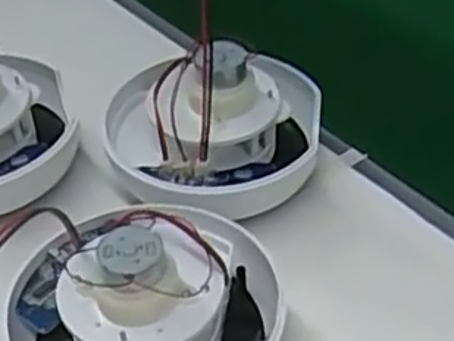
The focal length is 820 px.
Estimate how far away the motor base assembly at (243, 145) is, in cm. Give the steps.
Edge pixels: (102, 130), (320, 130)
Real size ≈ 10.4 cm
Size in the image = 320 - 102 = 218 px
Distance = focal length × real size / size in the image = 820 × 10.4 / 218 = 39.1 cm
